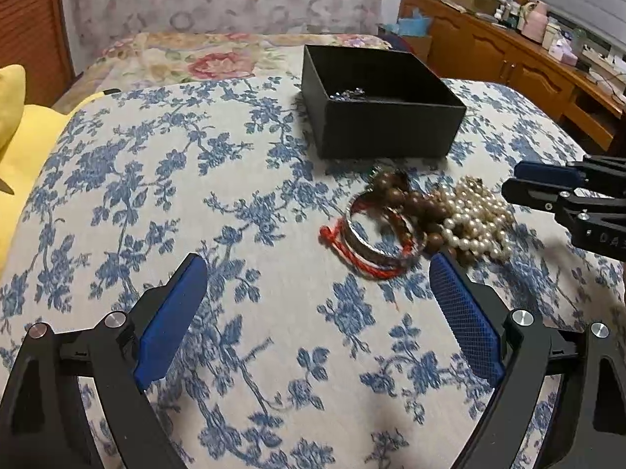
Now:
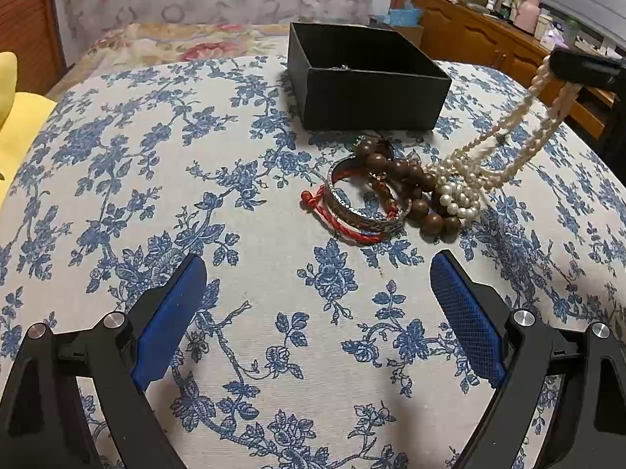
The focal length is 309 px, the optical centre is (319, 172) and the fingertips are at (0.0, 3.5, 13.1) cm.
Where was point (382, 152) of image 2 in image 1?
[399, 185]
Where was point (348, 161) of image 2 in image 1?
[365, 195]
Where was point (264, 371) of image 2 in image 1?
[287, 403]
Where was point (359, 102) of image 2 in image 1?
[375, 132]
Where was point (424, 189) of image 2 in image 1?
[439, 222]
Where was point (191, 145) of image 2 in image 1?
[207, 175]
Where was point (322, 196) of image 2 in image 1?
[340, 231]
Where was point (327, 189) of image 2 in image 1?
[345, 223]
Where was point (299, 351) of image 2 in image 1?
[320, 384]
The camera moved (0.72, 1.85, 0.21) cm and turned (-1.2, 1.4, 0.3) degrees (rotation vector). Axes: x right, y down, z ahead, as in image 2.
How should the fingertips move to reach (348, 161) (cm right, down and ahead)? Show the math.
In image 1: (365, 195)
Lens distortion: small
Without the rotation = (365, 195) rotated by (1.2, -1.4, -0.3) degrees = (357, 188)
Shift in y = 188 - 161 = 27 px
Pixels from centre = 188 - 172 = 16 px
Depth = (focal length * move down - pixels from centre * move ahead) / shift = (309 * 1.85 - 16 * 0.21) / 27 = (571.65 - 3.36) / 27 = 568.29 / 27 = 21.0 cm
Right of the camera = (x - centre x) * depth / focal length = (348 - 319) * 21.0 / 309 = 2.0 cm
Down from the camera = (y - centre y) * depth / focal length = (161 - 172) * 21.0 / 309 = -0.7 cm
From the fingertips = (right, down, depth) - fingertips = (2.0, -0.7, 21.0) - (0.0, 3.5, 13.1) = (2.0, -4.2, 7.9) cm
Between the fingers? no
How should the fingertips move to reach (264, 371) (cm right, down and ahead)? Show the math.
In image 1: (287, 403)
Lens distortion: too large to triangulate
Depth: about 11.7 cm
Right of the camera: about -2.5 cm
Down from the camera: about 9.0 cm
From the fingertips = (right, down, depth) - fingertips = (-2.5, 9.0, 11.7) - (0.0, 3.5, 13.1) = (-2.5, 5.5, -1.4) cm
Between the fingers? no
